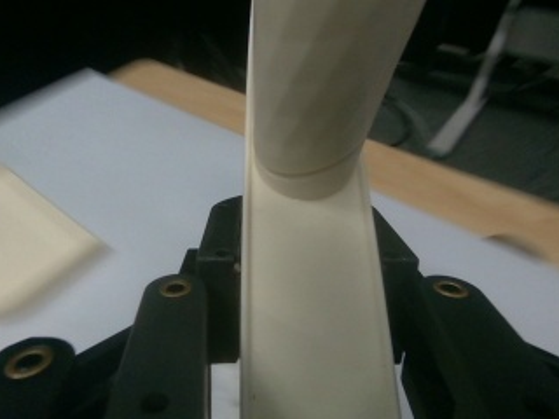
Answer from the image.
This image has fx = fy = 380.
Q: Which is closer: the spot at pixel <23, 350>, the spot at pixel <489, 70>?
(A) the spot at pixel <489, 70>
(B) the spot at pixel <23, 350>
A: (B)
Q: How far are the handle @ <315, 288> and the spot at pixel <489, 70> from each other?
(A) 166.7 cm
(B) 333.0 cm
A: (A)
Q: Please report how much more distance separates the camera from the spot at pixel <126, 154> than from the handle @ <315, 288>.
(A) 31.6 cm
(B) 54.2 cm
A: (A)
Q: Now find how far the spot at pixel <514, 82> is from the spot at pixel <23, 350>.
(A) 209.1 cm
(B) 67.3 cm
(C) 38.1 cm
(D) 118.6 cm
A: (A)
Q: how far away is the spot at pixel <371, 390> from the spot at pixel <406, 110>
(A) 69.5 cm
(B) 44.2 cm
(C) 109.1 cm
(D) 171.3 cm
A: (D)
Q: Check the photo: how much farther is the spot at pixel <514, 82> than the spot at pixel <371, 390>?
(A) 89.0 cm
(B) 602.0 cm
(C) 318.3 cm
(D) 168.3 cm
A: (D)
